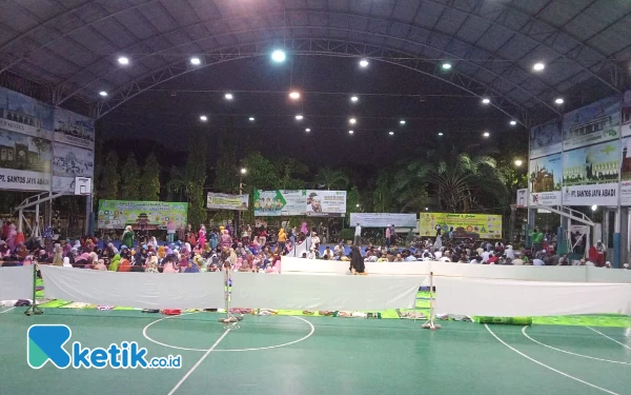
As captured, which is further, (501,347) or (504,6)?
(504,6)

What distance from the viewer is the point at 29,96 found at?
66.4 ft

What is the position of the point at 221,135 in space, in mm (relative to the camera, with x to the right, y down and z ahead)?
(-6050, -3988, 28250)

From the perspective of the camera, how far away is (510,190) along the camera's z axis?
1097 inches

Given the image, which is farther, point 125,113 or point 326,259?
point 125,113

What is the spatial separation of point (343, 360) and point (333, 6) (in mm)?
15822

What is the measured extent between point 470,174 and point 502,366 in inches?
822

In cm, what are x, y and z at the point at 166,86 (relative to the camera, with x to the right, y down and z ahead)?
(-947, -703, 2798)

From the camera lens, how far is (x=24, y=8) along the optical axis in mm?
15227

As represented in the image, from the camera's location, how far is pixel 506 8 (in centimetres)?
1612

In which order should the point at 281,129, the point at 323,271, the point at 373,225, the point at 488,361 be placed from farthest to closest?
1. the point at 281,129
2. the point at 373,225
3. the point at 323,271
4. the point at 488,361

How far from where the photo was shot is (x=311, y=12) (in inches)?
763

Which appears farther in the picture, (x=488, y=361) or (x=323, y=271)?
(x=323, y=271)

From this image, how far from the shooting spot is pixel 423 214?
24766mm

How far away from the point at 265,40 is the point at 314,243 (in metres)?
10.3

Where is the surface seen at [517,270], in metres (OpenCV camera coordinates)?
(5.89, 2.11, 12.79)

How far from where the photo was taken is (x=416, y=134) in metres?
32.2

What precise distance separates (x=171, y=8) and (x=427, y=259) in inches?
546

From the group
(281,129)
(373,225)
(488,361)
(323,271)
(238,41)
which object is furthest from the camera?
(281,129)

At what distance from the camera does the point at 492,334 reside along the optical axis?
29.6ft

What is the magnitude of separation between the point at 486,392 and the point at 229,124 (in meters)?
24.8

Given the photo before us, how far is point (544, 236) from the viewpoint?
23.3 metres

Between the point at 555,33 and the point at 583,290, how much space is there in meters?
11.3
